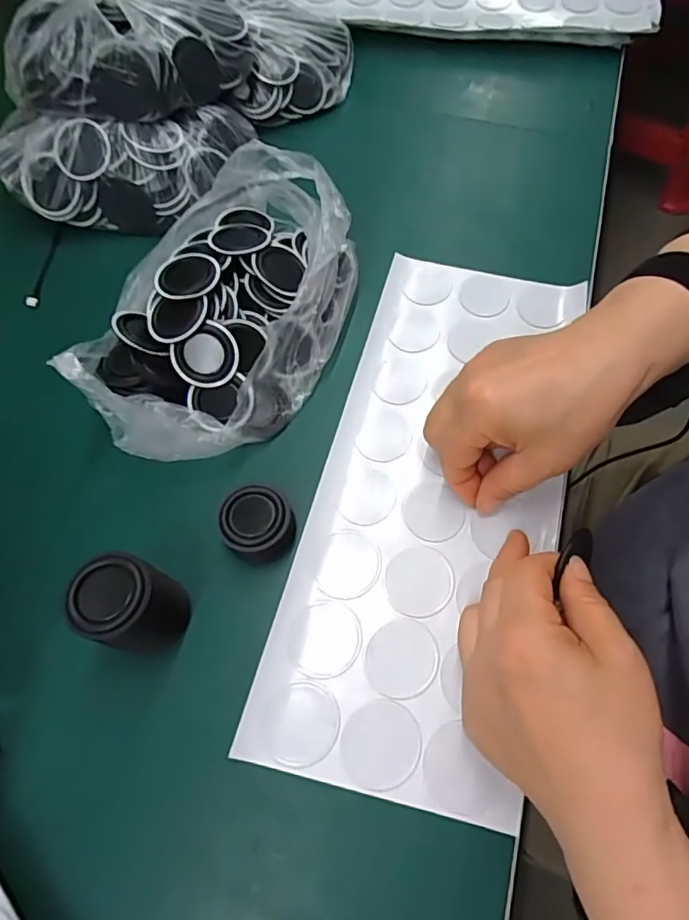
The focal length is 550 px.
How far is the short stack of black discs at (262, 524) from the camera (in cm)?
30.5
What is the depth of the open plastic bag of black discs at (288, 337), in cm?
33.3
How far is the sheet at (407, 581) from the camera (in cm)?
33.2
